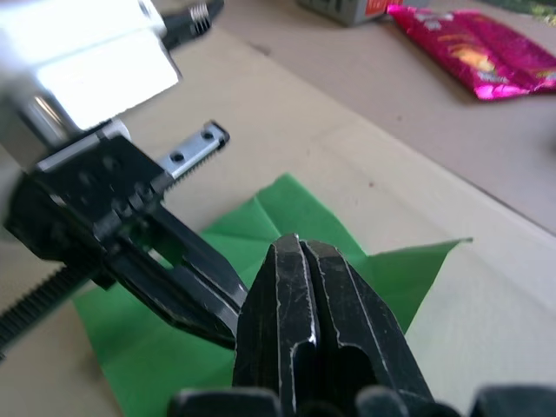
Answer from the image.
Q: Checking: how far is point (27, 140) from my camera right now in centimeters?
A: 9.2 cm
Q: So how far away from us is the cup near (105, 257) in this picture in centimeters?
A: not in the image
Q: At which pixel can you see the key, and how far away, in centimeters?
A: not found
